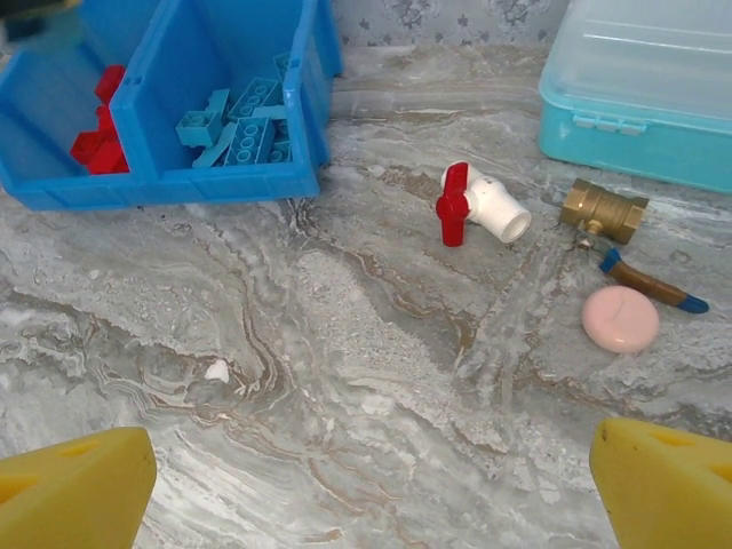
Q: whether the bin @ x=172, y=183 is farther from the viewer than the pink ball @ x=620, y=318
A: yep
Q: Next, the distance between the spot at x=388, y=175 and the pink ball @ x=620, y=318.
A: approximately 24 centimetres
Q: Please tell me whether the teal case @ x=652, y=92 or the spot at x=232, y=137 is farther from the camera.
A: the spot at x=232, y=137
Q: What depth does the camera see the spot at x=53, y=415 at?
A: approximately 36 centimetres
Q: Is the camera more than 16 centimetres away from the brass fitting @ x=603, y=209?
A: yep
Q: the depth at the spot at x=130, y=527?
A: approximately 9 centimetres
